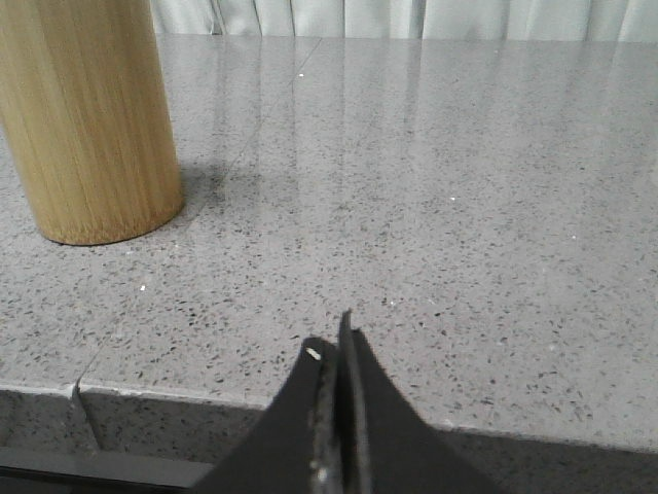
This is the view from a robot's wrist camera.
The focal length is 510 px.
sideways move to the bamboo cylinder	left by 11.4 centimetres
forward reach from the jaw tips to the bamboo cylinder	13.9 centimetres
